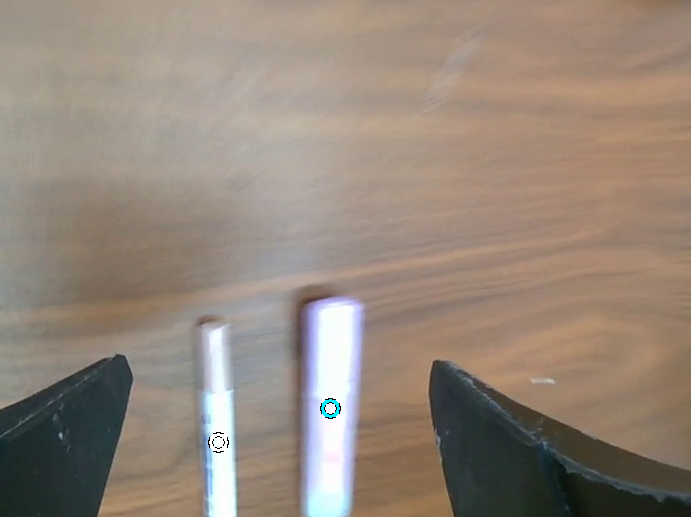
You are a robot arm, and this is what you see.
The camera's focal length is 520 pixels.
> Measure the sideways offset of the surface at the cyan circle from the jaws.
Right: 21 millimetres
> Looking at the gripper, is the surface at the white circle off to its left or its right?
Left
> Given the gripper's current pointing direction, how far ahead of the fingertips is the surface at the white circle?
26 millimetres
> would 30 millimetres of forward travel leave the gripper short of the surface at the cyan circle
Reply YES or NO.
YES
